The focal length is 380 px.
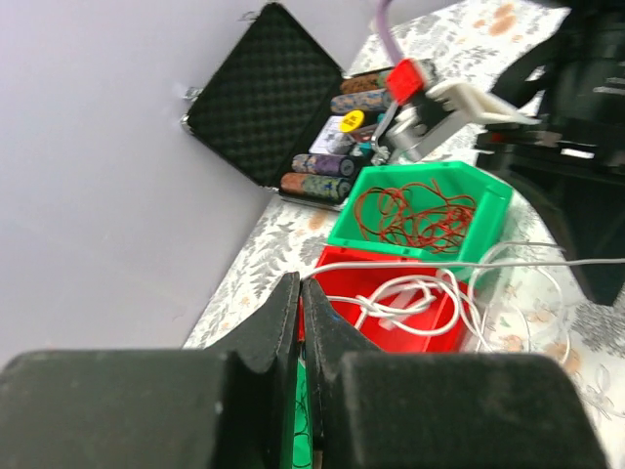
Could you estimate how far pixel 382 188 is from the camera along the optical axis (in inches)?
20.20

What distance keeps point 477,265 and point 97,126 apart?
0.586m

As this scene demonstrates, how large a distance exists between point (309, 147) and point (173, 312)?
41.2 centimetres

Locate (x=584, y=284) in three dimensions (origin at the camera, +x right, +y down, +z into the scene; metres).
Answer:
(0.177, 0.030, 0.239)

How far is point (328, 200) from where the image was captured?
2.025ft

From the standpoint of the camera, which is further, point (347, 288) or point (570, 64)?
point (347, 288)

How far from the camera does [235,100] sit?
69.5 cm

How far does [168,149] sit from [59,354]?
698 mm

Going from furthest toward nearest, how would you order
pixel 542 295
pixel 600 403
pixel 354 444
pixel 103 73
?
pixel 103 73 > pixel 542 295 > pixel 600 403 > pixel 354 444

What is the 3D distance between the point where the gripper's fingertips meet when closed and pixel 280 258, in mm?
531

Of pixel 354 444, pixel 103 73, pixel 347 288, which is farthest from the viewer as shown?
pixel 103 73

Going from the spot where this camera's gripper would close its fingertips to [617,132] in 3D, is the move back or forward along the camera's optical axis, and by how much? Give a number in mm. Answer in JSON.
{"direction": "forward", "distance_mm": 38}

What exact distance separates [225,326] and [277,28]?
0.557 metres

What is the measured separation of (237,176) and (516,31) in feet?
1.739

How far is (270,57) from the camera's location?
0.715 meters

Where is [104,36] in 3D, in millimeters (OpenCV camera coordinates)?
(-314, -315, 593)

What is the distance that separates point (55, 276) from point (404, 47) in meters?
0.765

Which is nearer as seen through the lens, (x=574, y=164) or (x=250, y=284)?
(x=574, y=164)

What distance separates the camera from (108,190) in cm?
62.7

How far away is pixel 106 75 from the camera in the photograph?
0.603m

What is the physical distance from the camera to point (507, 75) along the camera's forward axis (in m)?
0.229

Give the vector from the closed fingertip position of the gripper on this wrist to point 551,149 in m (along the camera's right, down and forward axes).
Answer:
(0.134, -0.065, 0.054)

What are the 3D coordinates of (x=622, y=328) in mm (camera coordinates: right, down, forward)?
(259, 74, 308)

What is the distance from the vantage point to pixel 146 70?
63.7cm

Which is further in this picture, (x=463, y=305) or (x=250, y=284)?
(x=250, y=284)

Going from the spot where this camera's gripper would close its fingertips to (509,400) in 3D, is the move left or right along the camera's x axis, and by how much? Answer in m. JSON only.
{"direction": "right", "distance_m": 0.018}

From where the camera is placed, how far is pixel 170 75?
66.0cm
